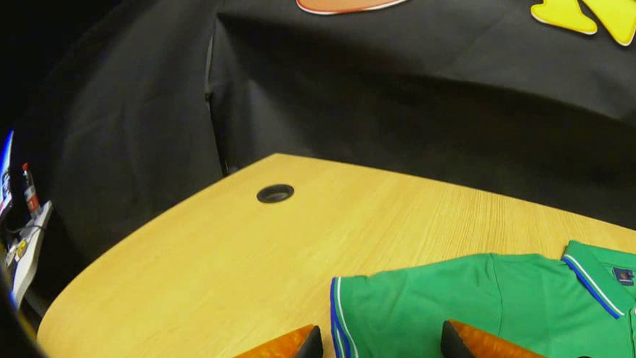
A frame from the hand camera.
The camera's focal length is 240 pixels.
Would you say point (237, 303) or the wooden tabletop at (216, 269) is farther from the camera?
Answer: The more distant is the wooden tabletop at (216, 269).
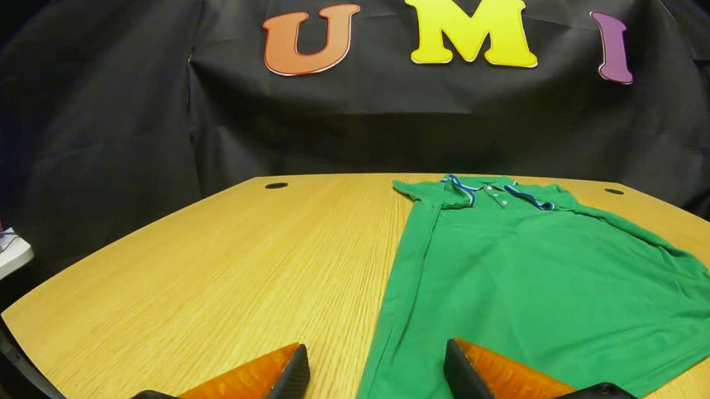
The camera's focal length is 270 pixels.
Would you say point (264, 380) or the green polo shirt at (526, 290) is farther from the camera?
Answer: The more distant is the green polo shirt at (526, 290).
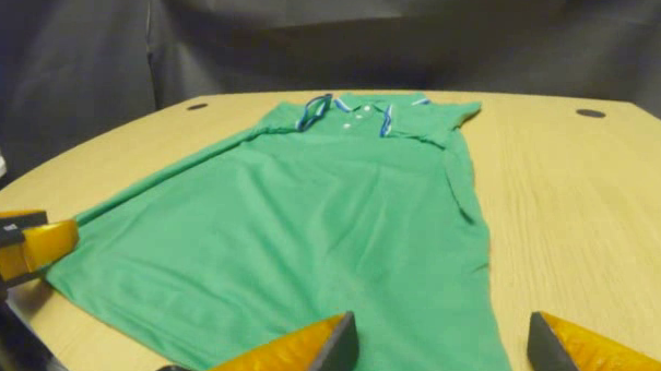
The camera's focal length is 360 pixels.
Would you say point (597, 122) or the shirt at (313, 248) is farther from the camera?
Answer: The more distant is point (597, 122).
